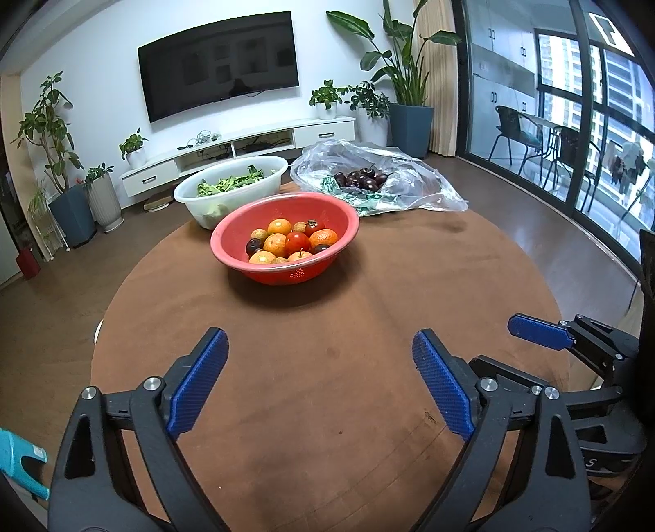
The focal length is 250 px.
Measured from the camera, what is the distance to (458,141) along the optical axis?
2.260 m

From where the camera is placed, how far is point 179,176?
175.6 centimetres

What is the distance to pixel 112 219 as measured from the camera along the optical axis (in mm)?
1683

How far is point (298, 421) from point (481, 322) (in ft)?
0.711

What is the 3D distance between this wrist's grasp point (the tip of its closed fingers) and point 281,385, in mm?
115

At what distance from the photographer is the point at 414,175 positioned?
429 mm

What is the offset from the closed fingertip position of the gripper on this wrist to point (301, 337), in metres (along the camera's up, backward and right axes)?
(-0.042, -0.122, -0.019)

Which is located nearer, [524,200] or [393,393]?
[393,393]

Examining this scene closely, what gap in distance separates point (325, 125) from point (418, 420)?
6.843 ft

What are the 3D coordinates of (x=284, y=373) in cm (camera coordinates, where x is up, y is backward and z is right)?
(-10.4, -21.9, -3.3)

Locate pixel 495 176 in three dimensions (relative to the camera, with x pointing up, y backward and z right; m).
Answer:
(0.840, -1.936, 1.730)

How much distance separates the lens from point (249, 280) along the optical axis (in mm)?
331

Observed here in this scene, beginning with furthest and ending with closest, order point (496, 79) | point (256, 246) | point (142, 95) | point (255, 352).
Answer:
point (496, 79), point (142, 95), point (256, 246), point (255, 352)

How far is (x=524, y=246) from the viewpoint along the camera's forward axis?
1.107 m

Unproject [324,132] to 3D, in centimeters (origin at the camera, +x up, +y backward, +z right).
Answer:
(106.5, -187.7, 4.3)

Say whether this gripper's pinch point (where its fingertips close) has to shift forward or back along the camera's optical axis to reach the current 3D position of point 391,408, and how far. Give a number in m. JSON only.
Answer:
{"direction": "forward", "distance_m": 0.051}

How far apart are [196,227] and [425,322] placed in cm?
45.3

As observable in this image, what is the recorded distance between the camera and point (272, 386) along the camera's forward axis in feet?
0.686

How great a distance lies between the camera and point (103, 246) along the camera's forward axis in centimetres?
150.1

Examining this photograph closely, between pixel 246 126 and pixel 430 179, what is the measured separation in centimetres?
203.6

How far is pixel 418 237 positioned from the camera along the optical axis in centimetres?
37.4

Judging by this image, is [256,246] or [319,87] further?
[319,87]

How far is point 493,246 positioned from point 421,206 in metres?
0.139

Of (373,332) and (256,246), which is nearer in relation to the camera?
(373,332)

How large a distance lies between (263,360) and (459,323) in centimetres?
21.0

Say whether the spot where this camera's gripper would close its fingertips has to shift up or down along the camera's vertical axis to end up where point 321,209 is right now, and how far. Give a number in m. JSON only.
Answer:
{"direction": "up", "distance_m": 0.116}

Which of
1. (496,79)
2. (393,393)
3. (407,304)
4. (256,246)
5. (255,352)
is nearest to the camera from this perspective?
(393,393)
